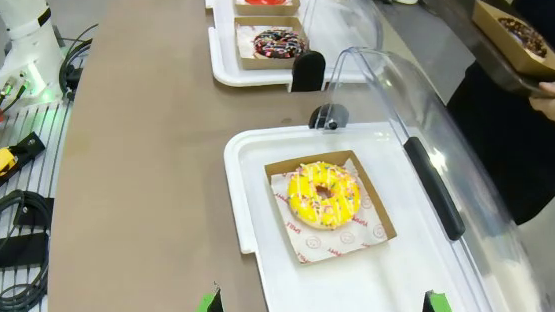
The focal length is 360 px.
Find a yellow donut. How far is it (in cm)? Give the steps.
Position in the image: (325, 198)
Endpoints: (288, 196), (359, 196)
Size in pixels = 359 − 288 = 71 px
Physical size ≈ 9.1 cm
Distance = focal length × physical size ÷ size in pixels = 360 × 9.1 ÷ 71 = 46.1 cm
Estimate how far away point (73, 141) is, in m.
0.464
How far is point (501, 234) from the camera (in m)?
0.478
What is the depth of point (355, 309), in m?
0.403
